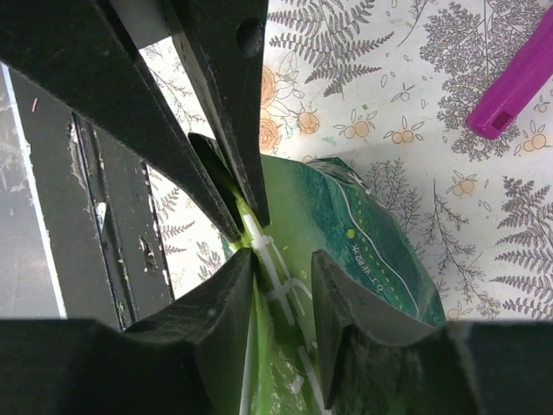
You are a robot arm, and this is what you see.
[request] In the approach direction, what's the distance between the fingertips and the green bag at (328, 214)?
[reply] 3.4 centimeters.
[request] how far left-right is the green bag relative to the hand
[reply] 2.2 centimeters to the right.
